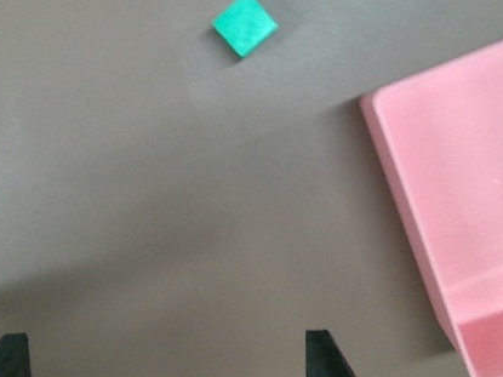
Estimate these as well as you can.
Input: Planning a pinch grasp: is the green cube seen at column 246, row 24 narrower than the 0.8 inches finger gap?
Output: No
